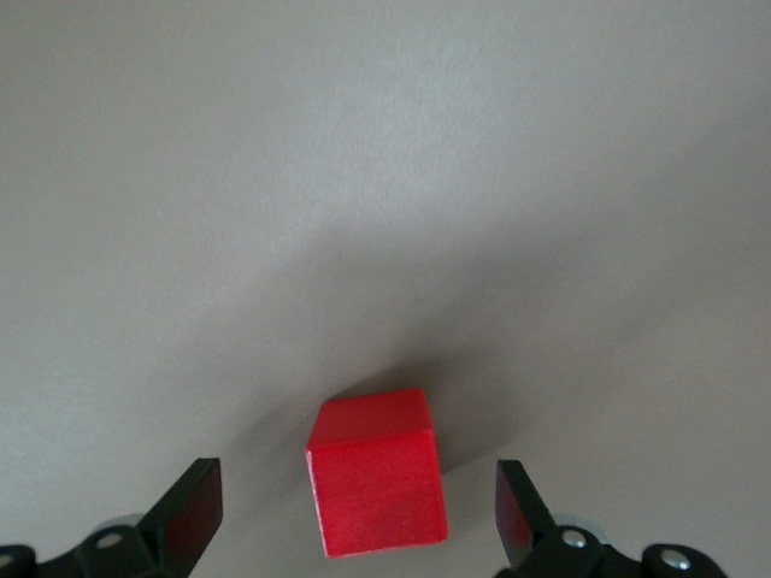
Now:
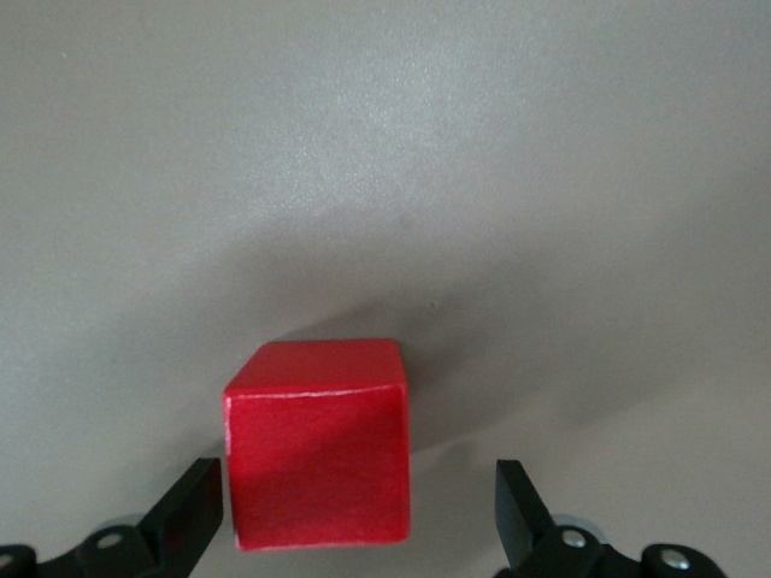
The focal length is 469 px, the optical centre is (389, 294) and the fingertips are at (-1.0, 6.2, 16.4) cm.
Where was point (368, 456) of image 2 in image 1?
[411, 483]
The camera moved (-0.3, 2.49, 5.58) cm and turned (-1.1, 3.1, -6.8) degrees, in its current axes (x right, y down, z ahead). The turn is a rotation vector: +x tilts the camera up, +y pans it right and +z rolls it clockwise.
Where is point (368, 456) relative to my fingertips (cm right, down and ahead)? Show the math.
Same point in image 1: (411, 483)
Lens distortion: small, but the parallax is too slight for a reliable depth
Estimated depth ≈ 12.1 cm
Right of the camera = (x - centre x) × depth / focal length = (368 - 389) × 12.1 / 469 = -0.5 cm
Down from the camera = (y - centre y) × depth / focal length = (456 - 294) × 12.1 / 469 = 4.2 cm
Offset = (right, down, depth) - fingertips = (-0.5, 4.2, 12.1) - (-1.0, 6.2, 16.4) = (0.5, -2.0, -4.3) cm
Would the fingertips close on that exact spot? no
